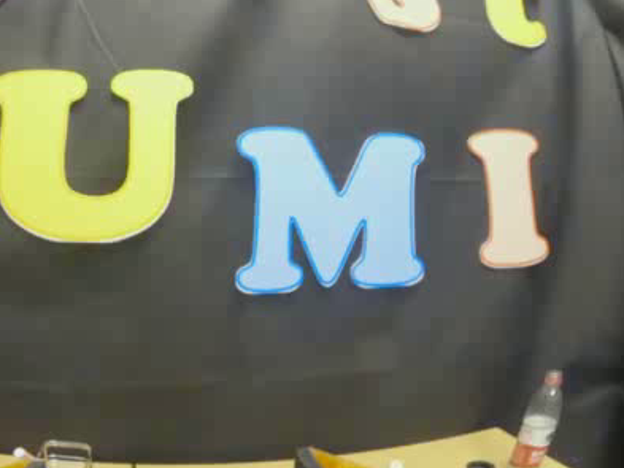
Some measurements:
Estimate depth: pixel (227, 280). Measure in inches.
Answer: 33.0 inches
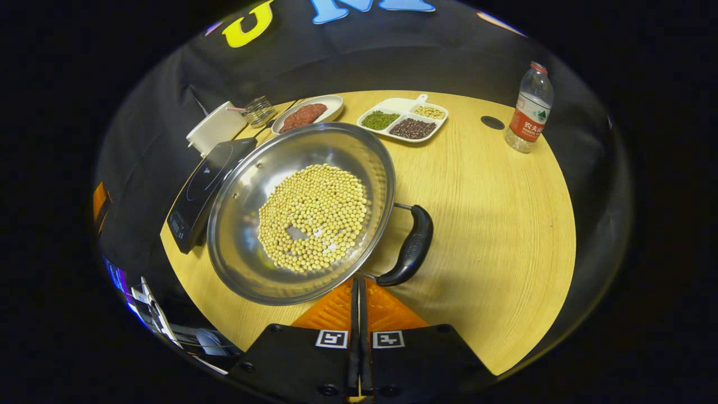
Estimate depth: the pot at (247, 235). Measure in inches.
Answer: 9.1 inches
